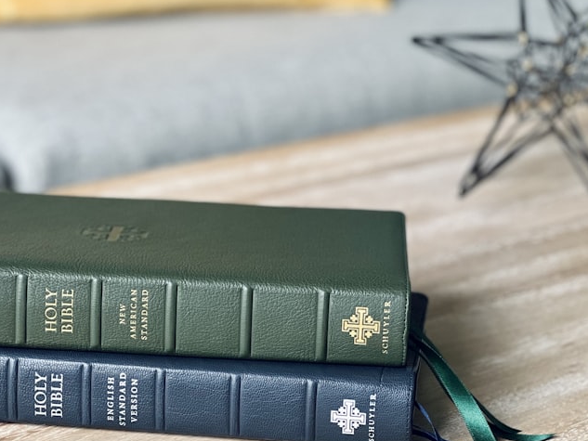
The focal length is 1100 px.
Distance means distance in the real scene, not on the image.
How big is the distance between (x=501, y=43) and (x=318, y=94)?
364mm

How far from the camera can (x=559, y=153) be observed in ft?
4.10

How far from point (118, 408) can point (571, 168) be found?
2.28ft

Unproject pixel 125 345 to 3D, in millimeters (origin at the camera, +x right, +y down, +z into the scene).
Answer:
(-100, 74, 652)

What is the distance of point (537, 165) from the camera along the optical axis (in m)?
1.21

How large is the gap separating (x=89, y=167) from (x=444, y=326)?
2.12ft

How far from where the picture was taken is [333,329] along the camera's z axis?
2.10ft

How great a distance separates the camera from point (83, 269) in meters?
0.65

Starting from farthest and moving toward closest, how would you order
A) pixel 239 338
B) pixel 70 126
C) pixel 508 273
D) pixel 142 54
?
pixel 142 54
pixel 70 126
pixel 508 273
pixel 239 338

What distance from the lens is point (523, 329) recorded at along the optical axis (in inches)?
32.6

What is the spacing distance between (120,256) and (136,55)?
97 centimetres

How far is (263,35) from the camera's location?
5.61ft

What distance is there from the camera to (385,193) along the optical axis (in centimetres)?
112

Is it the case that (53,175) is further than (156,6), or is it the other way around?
(156,6)

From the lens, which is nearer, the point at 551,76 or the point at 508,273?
the point at 508,273

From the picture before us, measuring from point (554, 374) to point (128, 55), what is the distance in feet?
3.25

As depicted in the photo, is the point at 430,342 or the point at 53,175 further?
the point at 53,175

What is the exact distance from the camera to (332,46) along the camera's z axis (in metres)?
1.66

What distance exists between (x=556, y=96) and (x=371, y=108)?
1.66 feet

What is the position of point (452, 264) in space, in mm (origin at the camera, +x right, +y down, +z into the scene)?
(138, 38, 952)

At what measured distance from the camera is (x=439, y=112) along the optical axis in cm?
168

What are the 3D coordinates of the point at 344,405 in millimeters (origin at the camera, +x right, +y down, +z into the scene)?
(29, 108, 643)

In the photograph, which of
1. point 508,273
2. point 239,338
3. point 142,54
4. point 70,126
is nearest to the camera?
point 239,338
